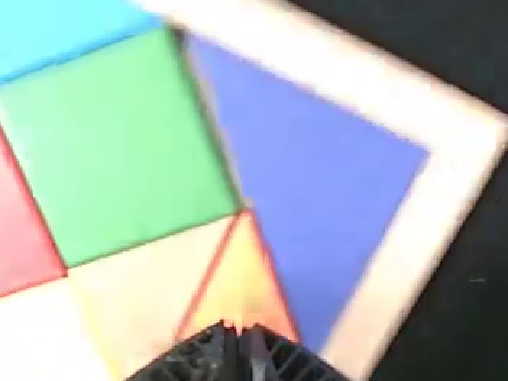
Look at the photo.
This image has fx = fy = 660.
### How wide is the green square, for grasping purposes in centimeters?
About 3.9 centimetres

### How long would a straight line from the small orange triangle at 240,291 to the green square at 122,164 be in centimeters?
About 3.6 centimetres

